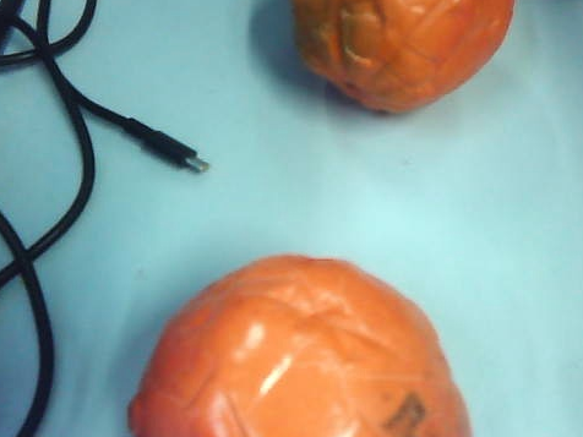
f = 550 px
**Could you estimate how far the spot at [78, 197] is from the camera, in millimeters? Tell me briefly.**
It's about 198 mm away.

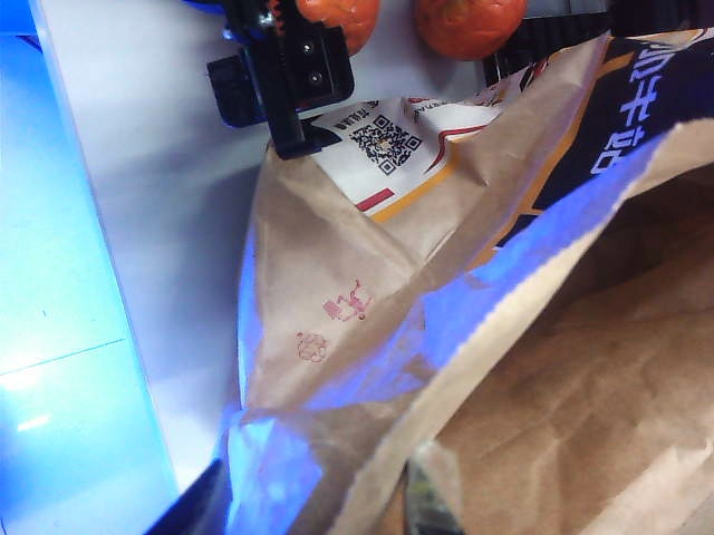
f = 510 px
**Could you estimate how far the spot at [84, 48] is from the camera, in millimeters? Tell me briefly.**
It's about 257 mm away.

